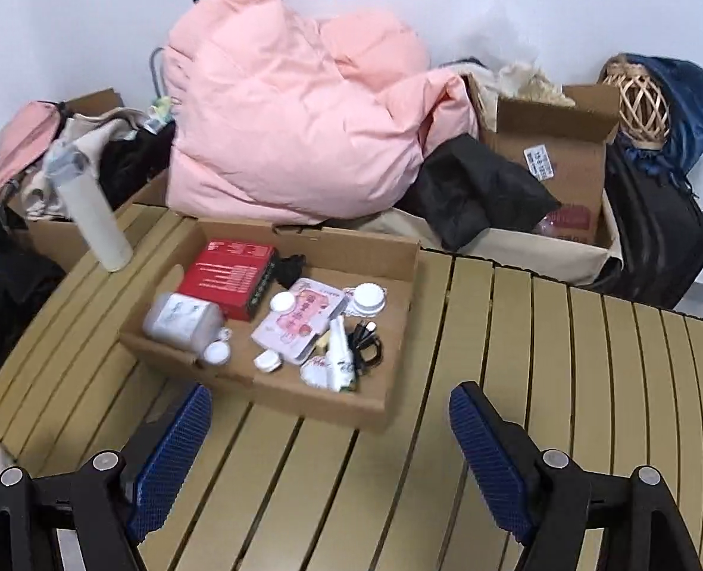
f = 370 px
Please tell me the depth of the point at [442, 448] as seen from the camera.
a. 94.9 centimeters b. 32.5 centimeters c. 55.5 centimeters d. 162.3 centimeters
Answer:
b
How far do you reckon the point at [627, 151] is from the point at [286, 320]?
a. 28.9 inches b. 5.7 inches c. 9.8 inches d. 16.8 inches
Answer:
a
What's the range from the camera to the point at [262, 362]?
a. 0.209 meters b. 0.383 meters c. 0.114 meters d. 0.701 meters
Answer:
b
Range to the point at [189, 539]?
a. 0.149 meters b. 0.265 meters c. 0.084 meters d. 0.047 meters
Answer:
b
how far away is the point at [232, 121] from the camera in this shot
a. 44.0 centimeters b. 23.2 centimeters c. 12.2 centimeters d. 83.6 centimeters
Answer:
a
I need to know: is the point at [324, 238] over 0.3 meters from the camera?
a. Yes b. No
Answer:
a
